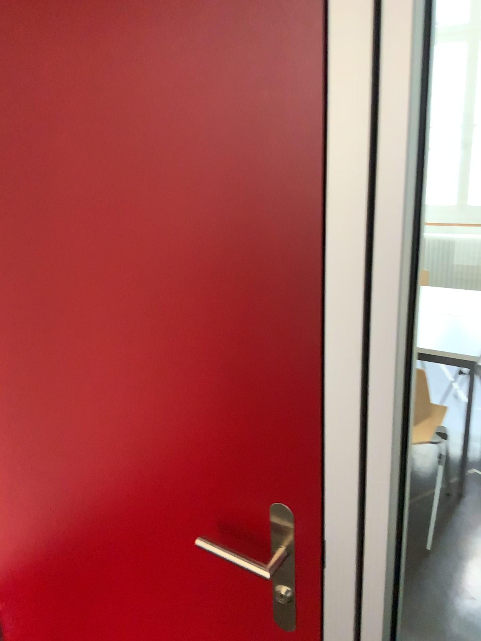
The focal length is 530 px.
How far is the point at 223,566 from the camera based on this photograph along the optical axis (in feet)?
2.92

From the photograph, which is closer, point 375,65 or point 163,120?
point 375,65

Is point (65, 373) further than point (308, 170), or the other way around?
point (65, 373)

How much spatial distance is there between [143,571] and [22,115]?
0.85 metres

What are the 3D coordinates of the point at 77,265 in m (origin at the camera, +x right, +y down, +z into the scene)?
(-0.27, -0.08, 0.89)

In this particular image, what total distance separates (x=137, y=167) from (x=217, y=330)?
260 millimetres

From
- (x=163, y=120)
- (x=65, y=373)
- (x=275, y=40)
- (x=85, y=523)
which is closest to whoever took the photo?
(x=275, y=40)

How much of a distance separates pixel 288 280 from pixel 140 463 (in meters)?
0.46

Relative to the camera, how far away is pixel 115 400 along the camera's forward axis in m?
0.93

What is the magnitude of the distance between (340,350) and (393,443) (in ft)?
0.43

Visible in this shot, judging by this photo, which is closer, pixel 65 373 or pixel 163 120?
pixel 163 120

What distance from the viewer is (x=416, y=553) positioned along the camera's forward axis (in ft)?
7.70

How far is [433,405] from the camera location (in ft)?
7.34

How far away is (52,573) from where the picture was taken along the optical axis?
1241mm

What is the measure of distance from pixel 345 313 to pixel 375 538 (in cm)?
31

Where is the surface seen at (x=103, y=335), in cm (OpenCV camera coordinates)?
(-23, 4, 90)

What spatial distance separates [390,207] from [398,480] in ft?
1.13

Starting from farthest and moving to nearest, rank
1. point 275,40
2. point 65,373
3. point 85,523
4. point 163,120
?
point 85,523, point 65,373, point 163,120, point 275,40

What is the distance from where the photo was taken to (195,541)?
88 centimetres

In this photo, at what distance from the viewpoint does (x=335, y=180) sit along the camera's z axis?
0.61m

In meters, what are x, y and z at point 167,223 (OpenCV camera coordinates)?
(-0.10, -0.13, 0.76)

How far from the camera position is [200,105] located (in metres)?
0.69

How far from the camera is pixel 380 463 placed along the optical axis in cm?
67
